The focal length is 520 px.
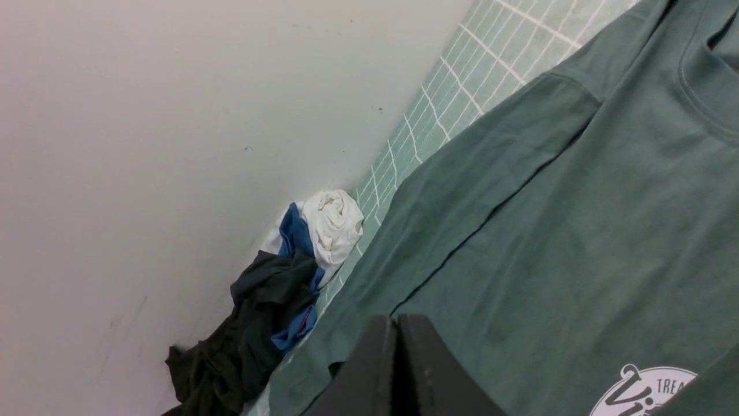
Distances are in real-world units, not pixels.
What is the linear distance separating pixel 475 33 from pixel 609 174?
1.228 ft

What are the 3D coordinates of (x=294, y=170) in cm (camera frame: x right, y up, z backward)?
(-13.4, 7.4, -81.4)

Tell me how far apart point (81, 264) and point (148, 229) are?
0.128 meters

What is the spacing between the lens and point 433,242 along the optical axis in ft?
1.626

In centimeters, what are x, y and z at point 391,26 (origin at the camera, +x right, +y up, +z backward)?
(1.4, 25.9, -71.3)

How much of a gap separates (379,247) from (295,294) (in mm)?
205

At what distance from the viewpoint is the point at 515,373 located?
1.070ft

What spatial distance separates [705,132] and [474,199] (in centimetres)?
20.7

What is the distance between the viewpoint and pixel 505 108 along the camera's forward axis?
47.1 cm

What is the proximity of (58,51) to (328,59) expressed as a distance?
0.344m

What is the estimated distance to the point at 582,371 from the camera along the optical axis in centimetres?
28.0

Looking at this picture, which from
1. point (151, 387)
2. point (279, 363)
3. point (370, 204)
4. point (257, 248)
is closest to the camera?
point (370, 204)

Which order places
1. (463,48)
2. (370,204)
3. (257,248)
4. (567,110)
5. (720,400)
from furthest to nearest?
(257,248) → (370,204) → (463,48) → (567,110) → (720,400)

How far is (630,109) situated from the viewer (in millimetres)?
333

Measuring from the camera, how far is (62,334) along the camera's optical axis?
0.924 metres

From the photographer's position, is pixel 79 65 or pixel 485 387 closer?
pixel 485 387

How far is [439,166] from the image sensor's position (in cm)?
52.4

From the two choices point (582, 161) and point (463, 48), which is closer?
point (582, 161)

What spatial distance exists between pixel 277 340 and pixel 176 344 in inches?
13.09

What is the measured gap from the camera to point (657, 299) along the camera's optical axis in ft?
0.850

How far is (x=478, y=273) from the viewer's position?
410mm

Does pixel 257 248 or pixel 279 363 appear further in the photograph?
pixel 257 248

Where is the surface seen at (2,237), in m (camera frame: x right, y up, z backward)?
(-0.567, -0.029, -0.788)
